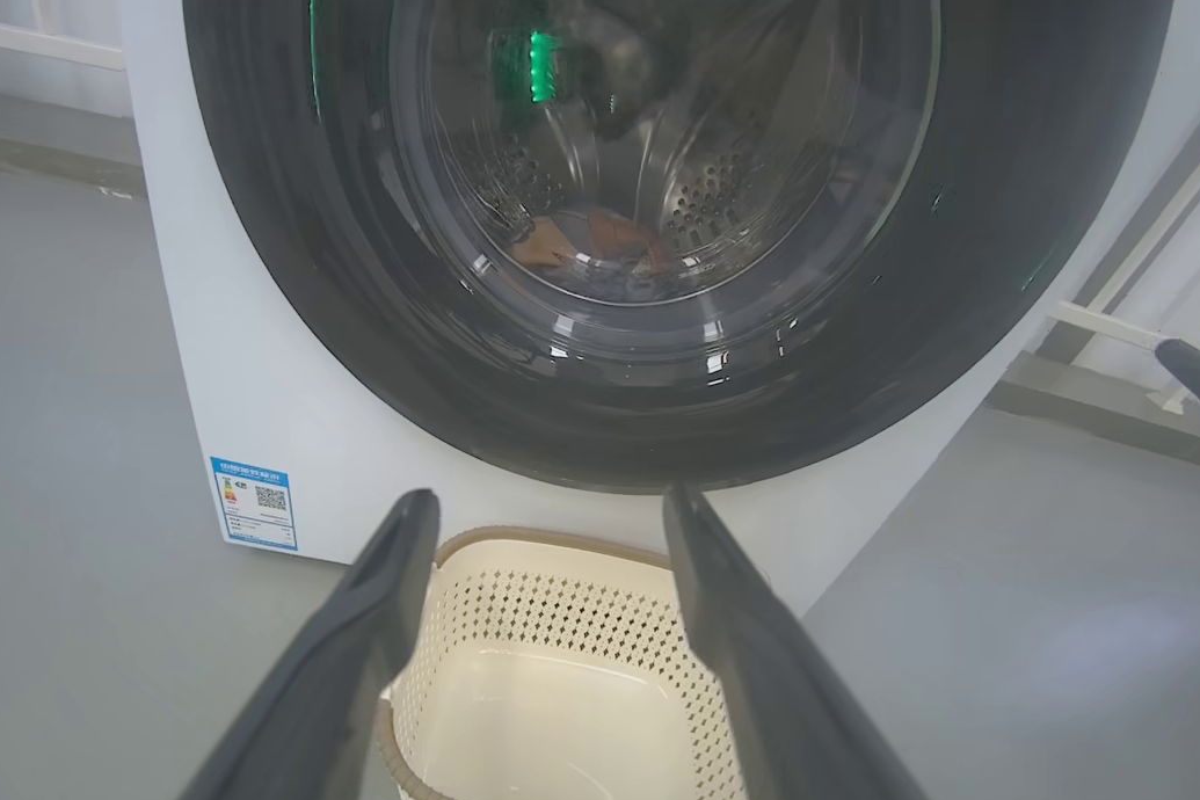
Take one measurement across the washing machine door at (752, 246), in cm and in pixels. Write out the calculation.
Physical size ≈ 45.0 cm
Edge pixels: (254, 246), (1074, 246)
Size in pixels = 1074 − 254 = 820 px
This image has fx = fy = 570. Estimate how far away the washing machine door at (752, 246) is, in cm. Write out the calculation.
Distance = focal length × physical size ÷ size in pixels = 570 × 45.0 ÷ 820 = 31.3 cm
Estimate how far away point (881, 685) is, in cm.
58.2
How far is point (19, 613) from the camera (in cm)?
44.6
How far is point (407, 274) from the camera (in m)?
0.345
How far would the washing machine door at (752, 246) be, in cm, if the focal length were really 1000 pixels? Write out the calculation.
Distance = focal length × physical size ÷ size in pixels = 1000 × 45.0 ÷ 820 = 54.9 cm
